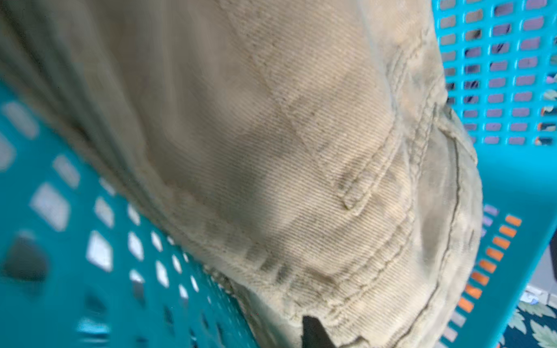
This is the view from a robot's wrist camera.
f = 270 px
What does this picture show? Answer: It shows a close-up of a beige garment with stitched seams lying in a blue plastic basket with holes in its sides.
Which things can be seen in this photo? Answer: A garment, a plastic basket and some patterned fabric
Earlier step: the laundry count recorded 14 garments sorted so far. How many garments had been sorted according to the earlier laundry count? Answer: The earlier count recorded 14 garments sorted.
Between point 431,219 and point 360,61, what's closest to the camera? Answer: point 360,61
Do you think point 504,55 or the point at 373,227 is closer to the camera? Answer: the point at 373,227
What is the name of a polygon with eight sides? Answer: An octagon
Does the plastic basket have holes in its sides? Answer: Yes, the sides of the basket are full of holes.
